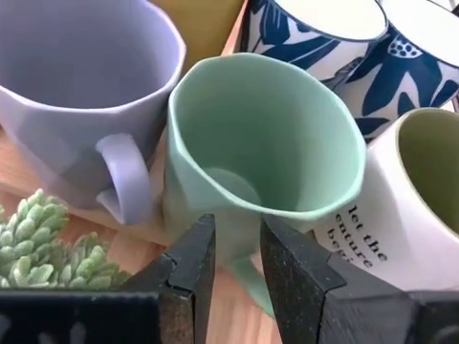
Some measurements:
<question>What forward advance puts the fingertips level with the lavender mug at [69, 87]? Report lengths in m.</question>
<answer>In the gripper's forward direction, the gap from the tips to the lavender mug at [69, 87] measures 0.101 metres.</answer>
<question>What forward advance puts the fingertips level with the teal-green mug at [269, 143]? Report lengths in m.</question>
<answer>In the gripper's forward direction, the gap from the tips to the teal-green mug at [269, 143] measures 0.093 metres.</answer>
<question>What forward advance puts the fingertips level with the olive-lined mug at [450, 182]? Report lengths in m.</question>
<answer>In the gripper's forward direction, the gap from the tips to the olive-lined mug at [450, 182] measures 0.099 metres.</answer>
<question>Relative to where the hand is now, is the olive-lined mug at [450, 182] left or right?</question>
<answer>Relative to my fingers, the olive-lined mug at [450, 182] is on my right.</answer>
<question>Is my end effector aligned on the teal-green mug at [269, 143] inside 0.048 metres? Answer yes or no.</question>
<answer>Yes</answer>
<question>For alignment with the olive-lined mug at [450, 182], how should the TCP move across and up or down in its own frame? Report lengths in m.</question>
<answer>The sideways and vertical offset from the gripper's axis to the olive-lined mug at [450, 182] is 0.152 metres to the right and 0.021 metres down.</answer>
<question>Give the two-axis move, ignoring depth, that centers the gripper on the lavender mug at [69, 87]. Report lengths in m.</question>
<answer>To point right at the lavender mug at [69, 87], I need to shift 0.100 metres to the left and 0.041 metres up.</answer>
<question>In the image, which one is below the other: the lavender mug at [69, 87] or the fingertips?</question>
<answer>The fingertips appear below the lavender mug at [69, 87] in the image.</answer>
